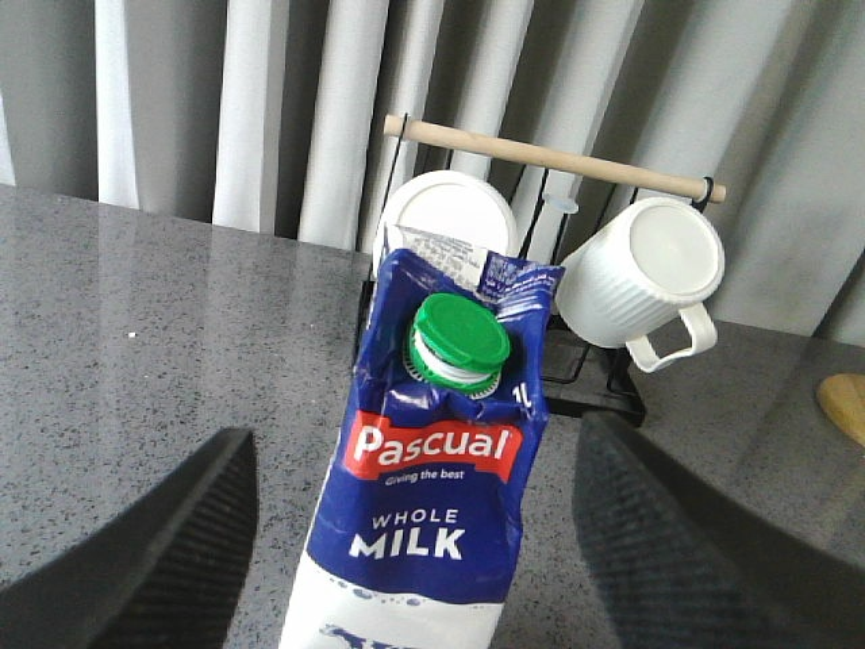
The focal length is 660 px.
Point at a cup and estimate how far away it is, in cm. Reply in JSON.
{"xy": [646, 271], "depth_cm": 41.6}
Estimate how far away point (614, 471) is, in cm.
9.8
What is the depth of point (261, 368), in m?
0.469
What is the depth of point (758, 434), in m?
0.539
